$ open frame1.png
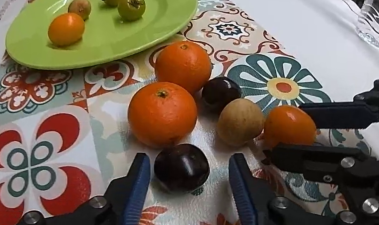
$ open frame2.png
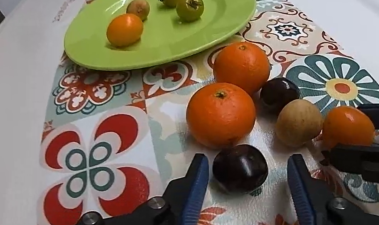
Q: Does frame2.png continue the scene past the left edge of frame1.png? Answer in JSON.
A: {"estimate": "yes"}
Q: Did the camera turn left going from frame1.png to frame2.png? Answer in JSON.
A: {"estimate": "yes"}
